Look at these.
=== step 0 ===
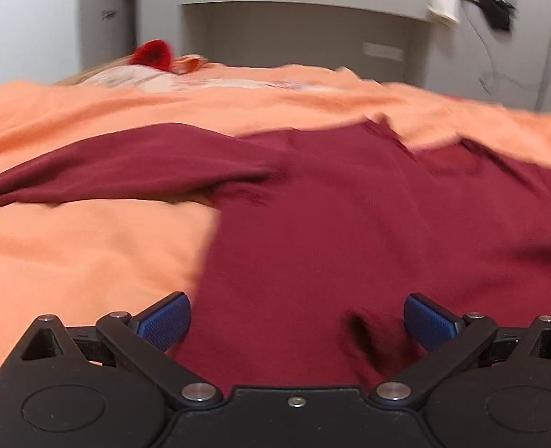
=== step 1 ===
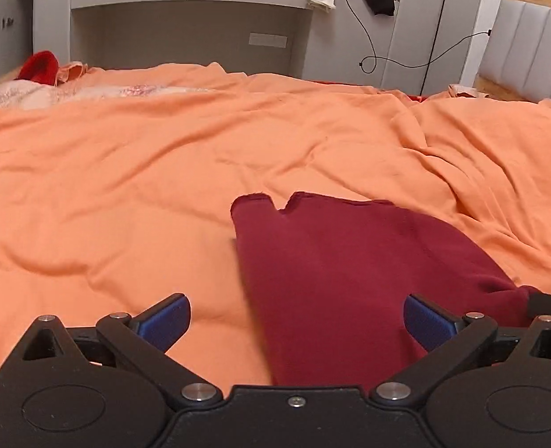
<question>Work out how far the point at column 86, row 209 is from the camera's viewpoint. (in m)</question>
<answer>The depth is 0.317 m.</answer>
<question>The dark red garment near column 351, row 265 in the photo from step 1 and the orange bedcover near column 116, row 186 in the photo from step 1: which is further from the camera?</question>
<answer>The orange bedcover is further away.</answer>
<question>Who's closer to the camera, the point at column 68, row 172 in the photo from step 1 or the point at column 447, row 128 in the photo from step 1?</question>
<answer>The point at column 68, row 172 in the photo from step 1.</answer>
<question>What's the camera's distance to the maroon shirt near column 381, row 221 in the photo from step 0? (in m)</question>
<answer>It's roughly 0.259 m from the lens.</answer>
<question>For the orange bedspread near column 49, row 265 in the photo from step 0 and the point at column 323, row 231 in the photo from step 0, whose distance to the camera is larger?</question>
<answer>The point at column 323, row 231 in the photo from step 0, by depth.</answer>
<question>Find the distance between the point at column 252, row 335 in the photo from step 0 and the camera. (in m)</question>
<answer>0.162 m or so.</answer>
